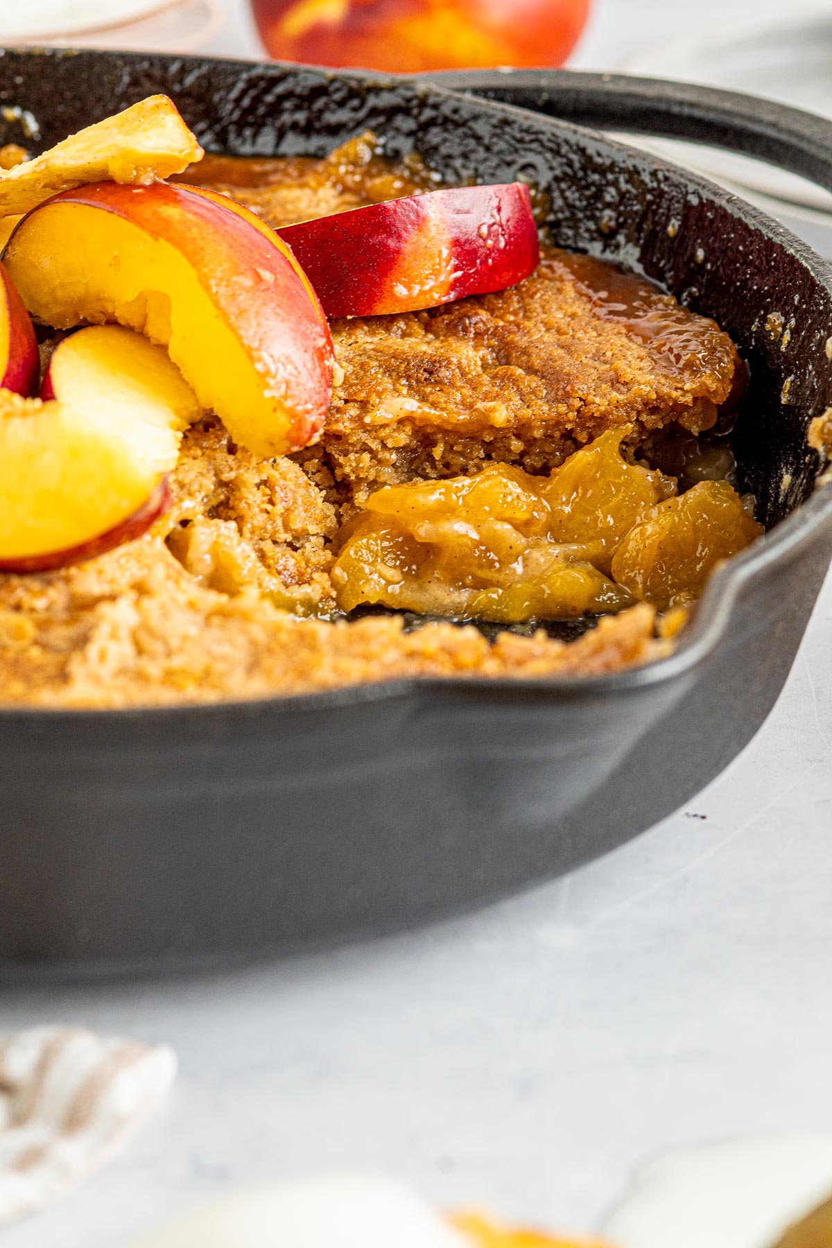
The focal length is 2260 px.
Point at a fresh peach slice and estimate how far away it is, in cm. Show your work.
Location: (418, 249)
Edge pixels: (304, 267), (535, 230)
Apparent size = √((535 − 304)² + (267 − 230)²) = 234 px
True size ≈ 6.0 cm
Distance from the camera = focal length × true size / apparent size = 2260 × 6.0 / 234 = 57.9 cm
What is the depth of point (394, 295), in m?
0.578
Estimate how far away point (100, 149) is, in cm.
53.4
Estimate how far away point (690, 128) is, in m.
0.629
